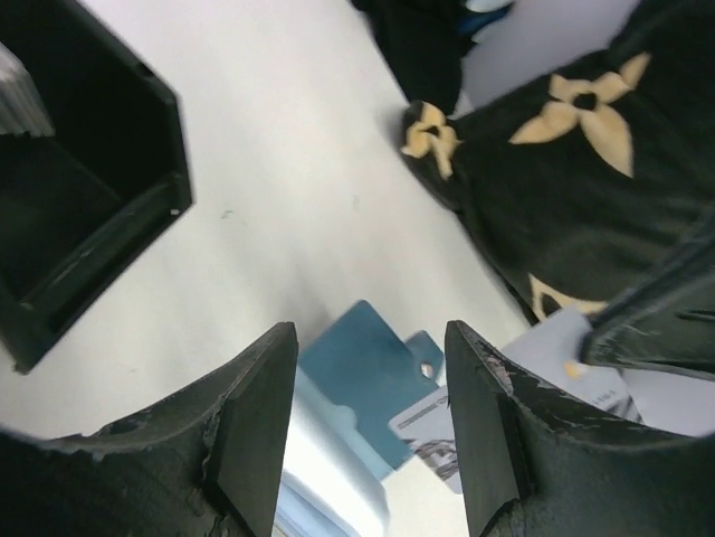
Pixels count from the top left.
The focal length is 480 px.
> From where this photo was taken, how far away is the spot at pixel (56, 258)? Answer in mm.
239 millimeters
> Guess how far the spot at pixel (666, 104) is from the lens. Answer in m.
0.443 meters
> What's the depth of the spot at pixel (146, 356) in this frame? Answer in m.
0.251 meters
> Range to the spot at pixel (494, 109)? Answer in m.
0.590 meters
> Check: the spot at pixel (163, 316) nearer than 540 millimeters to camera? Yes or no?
Yes
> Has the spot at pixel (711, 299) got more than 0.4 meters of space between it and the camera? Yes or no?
No
